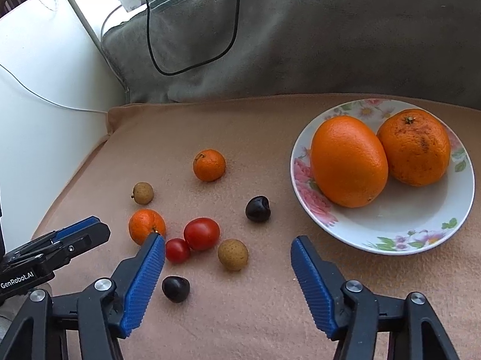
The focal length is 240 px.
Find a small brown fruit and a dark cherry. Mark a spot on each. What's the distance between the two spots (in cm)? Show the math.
Small brown fruit: at (231, 251), depth ≈ 18.5 cm
Dark cherry: at (176, 288), depth ≈ 17.8 cm
Gap across the image ≈ 5.6 cm
Depth gap = 18.5 - 17.8 = 0.7 cm
Straight-line distance = √(gap across the image² + depth gap²) = √(5.6² + 0.7²) = 5.6 cm
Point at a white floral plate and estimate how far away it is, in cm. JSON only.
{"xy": [407, 220], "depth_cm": 14.8}
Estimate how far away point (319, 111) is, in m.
0.273
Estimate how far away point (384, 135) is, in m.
0.164
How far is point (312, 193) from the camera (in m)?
0.188
